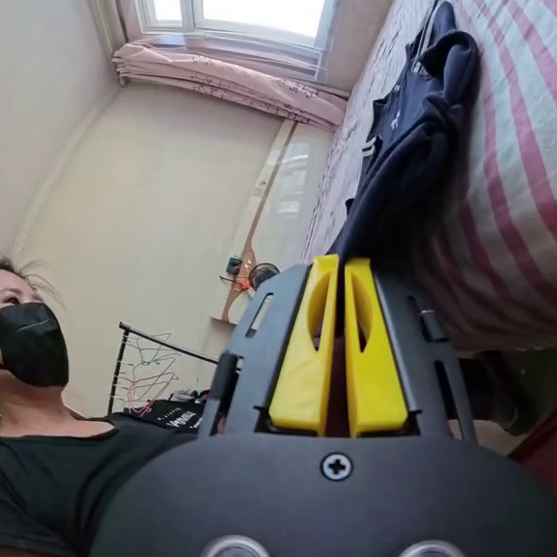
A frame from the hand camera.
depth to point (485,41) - 20 cm
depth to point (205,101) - 304 cm
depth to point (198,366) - 242 cm
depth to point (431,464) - 4 cm
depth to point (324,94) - 258 cm
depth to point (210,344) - 249 cm
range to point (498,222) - 17 cm
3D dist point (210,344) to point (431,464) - 260 cm
